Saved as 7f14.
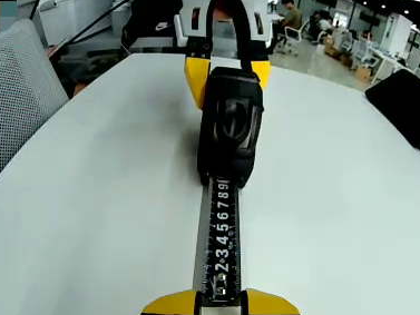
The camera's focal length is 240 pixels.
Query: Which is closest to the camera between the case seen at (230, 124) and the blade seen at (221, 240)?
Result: blade
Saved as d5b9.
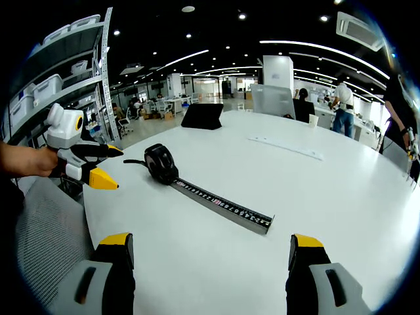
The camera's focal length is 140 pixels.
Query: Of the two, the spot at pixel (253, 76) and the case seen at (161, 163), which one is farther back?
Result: spot at pixel (253, 76)
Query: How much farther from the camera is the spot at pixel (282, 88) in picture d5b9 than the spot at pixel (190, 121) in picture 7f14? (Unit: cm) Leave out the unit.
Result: 73.8
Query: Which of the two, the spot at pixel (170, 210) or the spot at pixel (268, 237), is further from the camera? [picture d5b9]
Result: spot at pixel (170, 210)
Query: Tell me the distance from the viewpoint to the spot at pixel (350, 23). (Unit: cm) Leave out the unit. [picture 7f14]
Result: 426.0
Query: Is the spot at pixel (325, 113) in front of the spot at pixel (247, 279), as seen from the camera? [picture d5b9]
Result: no
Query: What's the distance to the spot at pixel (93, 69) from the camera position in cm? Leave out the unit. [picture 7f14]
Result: 138.8
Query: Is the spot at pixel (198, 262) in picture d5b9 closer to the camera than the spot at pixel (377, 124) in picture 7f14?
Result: yes
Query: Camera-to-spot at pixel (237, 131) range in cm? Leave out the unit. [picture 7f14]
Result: 17.7
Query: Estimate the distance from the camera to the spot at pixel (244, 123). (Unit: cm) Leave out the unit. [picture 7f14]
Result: 17.7
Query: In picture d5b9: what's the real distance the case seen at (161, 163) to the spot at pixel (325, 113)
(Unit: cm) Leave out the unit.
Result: 303.4
